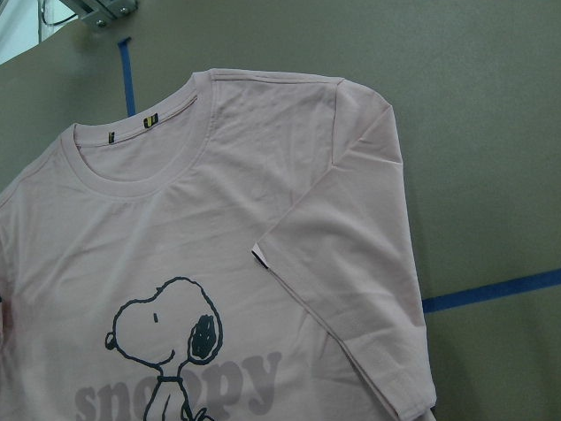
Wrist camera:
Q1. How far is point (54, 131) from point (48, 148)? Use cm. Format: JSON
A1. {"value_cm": 2.1}

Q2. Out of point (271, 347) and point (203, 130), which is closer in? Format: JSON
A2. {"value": "point (271, 347)"}

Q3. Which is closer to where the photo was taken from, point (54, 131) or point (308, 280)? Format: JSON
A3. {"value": "point (308, 280)"}

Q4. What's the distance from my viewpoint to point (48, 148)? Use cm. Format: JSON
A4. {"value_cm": 46.4}

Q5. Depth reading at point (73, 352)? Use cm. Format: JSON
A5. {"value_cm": 39.3}

